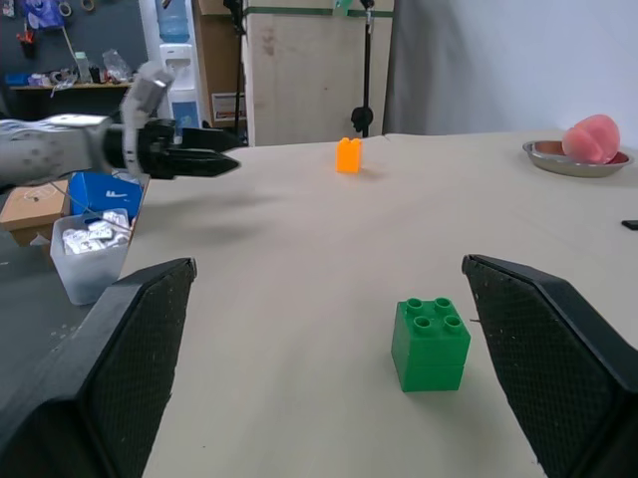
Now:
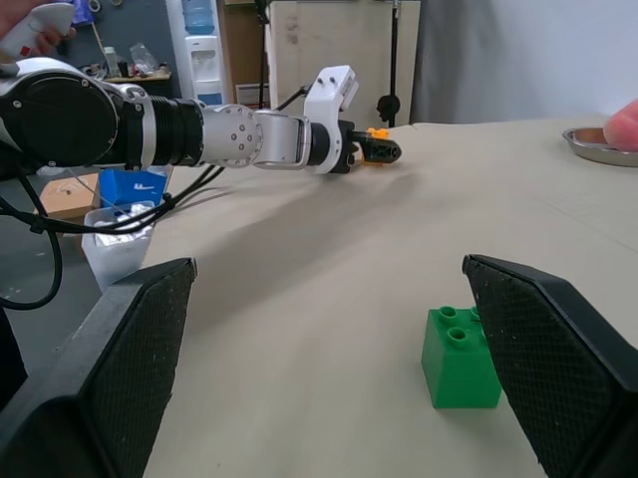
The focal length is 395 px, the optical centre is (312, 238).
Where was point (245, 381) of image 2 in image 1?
[228, 373]
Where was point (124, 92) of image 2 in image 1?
moved
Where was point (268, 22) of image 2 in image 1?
[245, 33]
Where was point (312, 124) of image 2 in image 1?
moved
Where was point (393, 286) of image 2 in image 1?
[366, 285]
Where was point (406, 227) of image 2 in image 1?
[378, 231]
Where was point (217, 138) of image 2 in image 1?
moved
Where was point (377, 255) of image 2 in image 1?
[351, 257]
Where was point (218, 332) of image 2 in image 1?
[201, 328]
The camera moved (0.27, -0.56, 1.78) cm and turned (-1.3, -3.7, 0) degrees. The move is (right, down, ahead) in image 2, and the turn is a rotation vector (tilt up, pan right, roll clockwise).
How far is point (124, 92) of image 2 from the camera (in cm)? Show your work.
Same point in image 1: it moved, so can't triangulate
Depth ~ 29.2 cm
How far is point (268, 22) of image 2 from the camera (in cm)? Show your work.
Same point in image 1: (245, 33)
Lens distortion: small
Corrected for the turn = (245, 33) rotated by (1.3, 3.7, 0) degrees = (270, 23)
Disparity in x = 270 - 268 = 2 px, too small to triangulate
Depth ~ 114.4 cm
